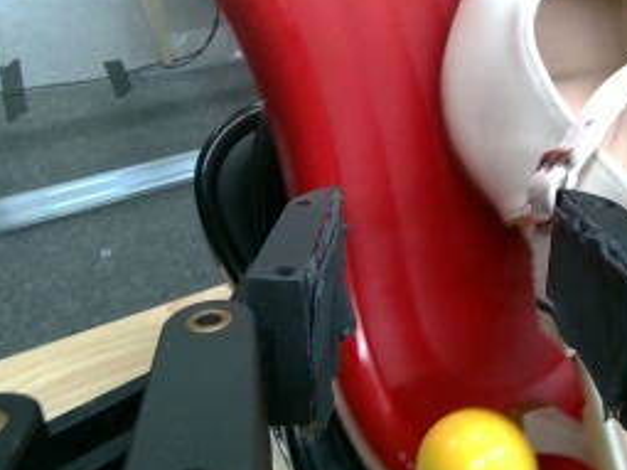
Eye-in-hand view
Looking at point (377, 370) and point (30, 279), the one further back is point (30, 279).
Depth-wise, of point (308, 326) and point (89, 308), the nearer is point (308, 326).
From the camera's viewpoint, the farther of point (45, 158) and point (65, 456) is point (45, 158).
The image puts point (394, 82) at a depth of 172 millimetres.
